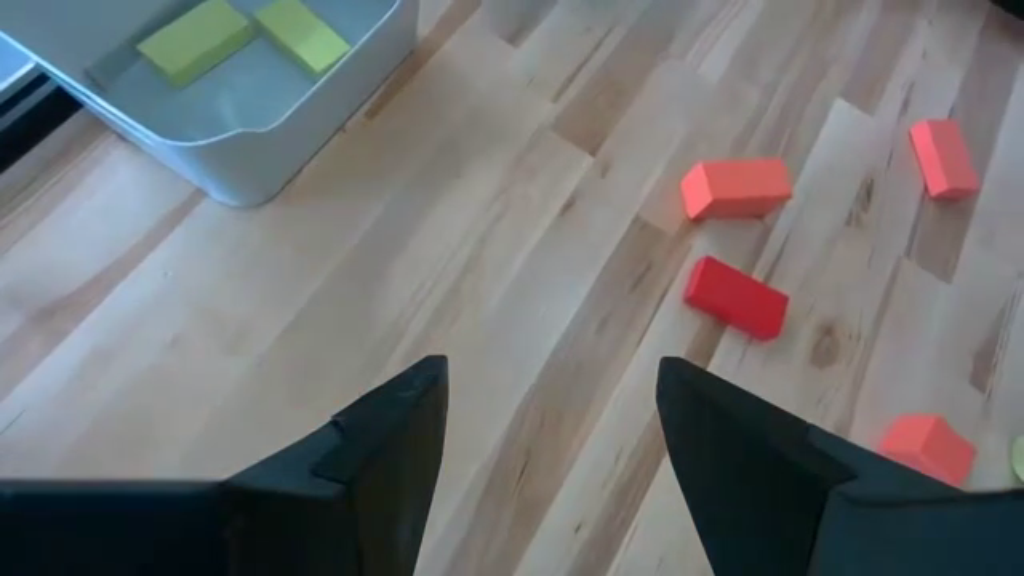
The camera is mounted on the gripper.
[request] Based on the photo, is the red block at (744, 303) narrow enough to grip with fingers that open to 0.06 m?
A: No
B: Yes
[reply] B
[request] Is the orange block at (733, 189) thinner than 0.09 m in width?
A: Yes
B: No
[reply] A
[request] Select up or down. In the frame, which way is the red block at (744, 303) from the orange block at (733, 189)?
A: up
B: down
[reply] B
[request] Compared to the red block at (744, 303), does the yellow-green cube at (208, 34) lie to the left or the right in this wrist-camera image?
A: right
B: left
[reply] B
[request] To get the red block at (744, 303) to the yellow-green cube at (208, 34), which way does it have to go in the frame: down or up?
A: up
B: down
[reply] A
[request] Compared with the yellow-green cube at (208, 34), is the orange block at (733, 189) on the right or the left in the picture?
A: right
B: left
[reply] A
